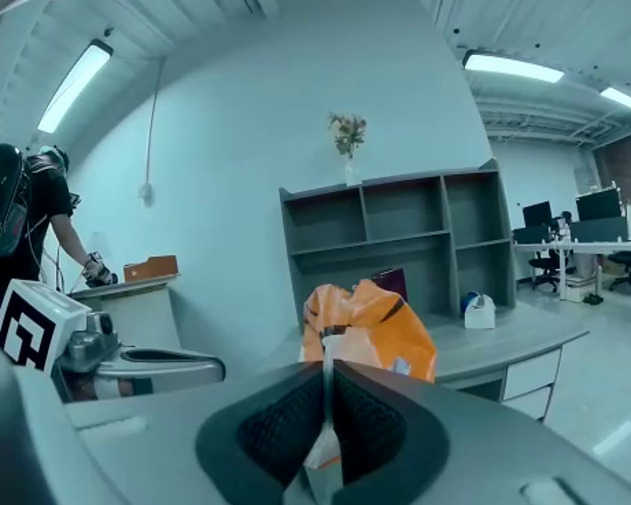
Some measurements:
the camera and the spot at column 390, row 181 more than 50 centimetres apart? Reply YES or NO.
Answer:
YES
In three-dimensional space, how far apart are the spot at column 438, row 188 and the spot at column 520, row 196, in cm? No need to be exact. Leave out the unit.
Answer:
389
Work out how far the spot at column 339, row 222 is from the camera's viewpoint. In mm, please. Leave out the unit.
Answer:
889
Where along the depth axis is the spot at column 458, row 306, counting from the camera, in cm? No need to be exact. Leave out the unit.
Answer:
67
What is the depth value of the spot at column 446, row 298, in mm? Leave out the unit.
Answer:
767
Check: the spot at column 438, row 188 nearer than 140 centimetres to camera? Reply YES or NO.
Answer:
YES
